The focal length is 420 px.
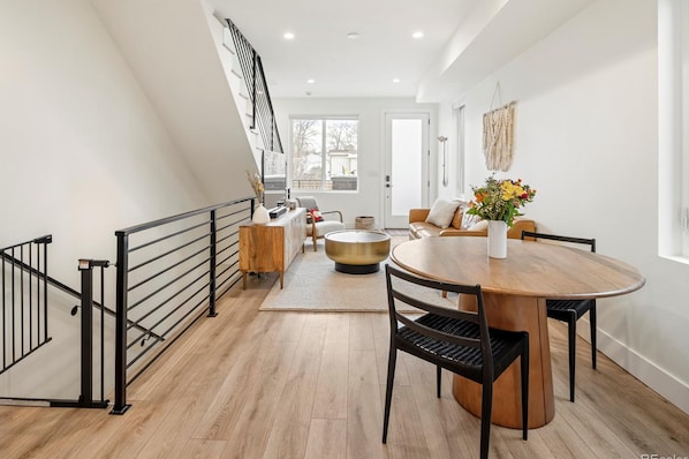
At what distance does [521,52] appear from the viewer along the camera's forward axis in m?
4.09

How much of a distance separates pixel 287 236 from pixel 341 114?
4.63 meters

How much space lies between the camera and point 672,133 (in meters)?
2.22

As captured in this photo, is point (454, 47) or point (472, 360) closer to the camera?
point (472, 360)

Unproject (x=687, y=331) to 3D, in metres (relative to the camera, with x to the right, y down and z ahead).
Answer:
(1.69, 0.50, 2.05)

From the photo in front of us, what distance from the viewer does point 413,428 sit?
6.13 ft

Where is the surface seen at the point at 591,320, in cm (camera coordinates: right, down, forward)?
(139, 51, 233)

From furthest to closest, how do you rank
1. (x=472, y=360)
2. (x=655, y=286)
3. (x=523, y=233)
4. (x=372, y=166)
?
(x=372, y=166) > (x=523, y=233) > (x=655, y=286) > (x=472, y=360)

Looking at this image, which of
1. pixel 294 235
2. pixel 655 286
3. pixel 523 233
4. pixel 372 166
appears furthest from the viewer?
pixel 372 166

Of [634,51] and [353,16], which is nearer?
[634,51]

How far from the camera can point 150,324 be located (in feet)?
15.0

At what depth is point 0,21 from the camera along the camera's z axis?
268 cm

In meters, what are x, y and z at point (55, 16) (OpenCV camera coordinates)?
(-2.18, -1.61, 3.13)

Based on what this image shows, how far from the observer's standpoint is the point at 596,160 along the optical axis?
284cm

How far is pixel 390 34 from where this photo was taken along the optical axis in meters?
4.46

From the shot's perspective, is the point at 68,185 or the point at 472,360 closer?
the point at 472,360

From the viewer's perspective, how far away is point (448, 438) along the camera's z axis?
70.6 inches

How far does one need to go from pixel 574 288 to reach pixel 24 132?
3458 millimetres

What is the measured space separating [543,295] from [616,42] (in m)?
2.05

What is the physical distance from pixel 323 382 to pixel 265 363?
426 mm

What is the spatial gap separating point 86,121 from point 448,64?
3741mm

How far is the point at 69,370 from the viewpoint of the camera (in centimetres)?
334

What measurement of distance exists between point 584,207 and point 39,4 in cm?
420
